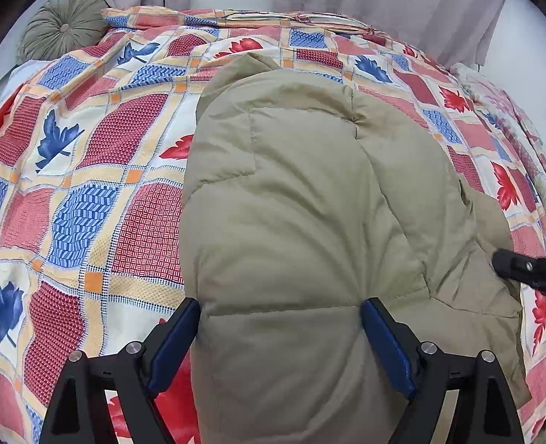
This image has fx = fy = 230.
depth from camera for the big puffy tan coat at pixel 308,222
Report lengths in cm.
10.6 cm
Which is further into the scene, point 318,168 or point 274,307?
point 318,168
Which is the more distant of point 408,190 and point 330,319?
point 408,190
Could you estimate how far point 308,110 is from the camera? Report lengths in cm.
14.0 cm
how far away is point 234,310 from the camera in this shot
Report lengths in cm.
9.2 cm
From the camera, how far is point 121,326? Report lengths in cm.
15.0 cm
